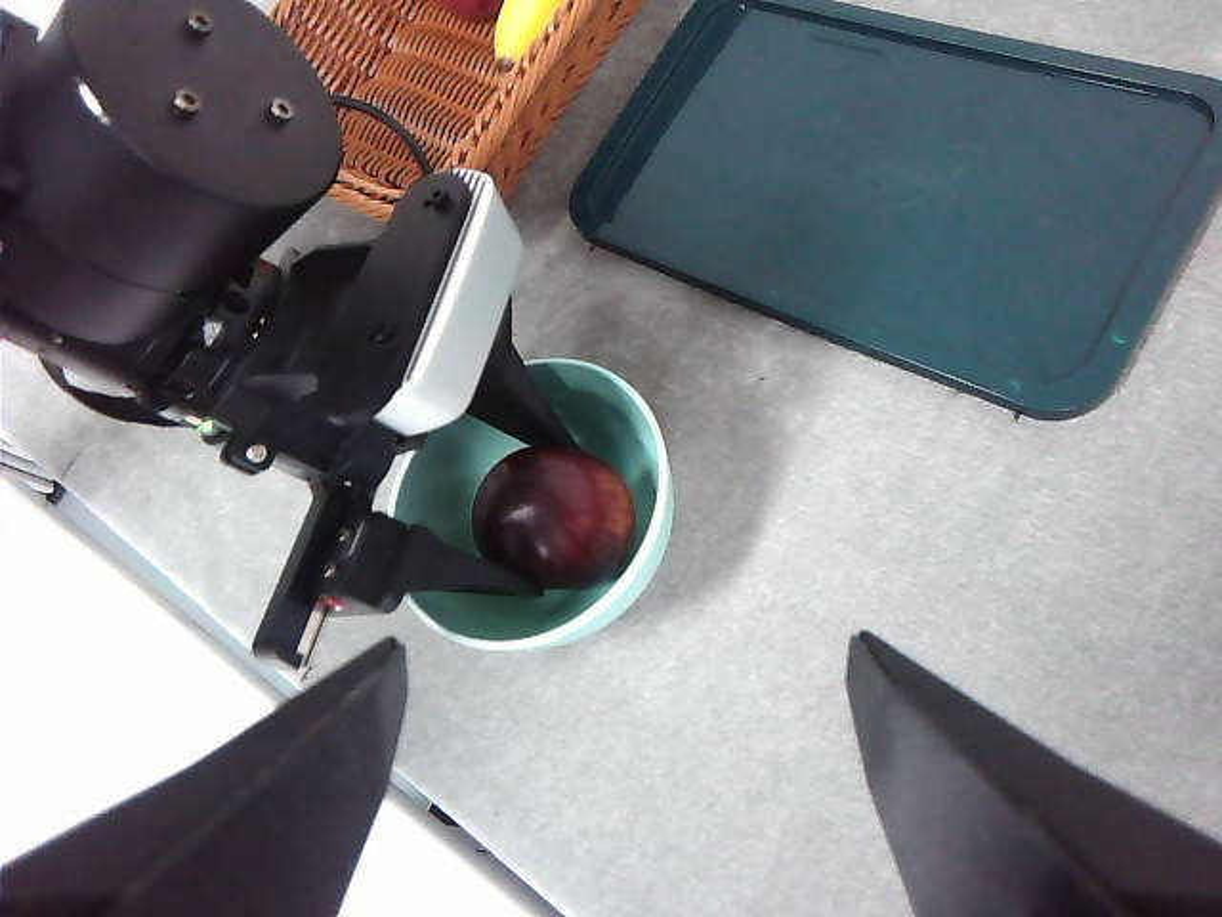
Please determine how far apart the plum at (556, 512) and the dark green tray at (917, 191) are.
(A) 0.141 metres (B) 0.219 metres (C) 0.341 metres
(B) 0.219 metres
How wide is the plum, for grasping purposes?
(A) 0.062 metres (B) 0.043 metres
(A) 0.062 metres
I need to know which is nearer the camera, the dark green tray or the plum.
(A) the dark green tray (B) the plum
(B) the plum
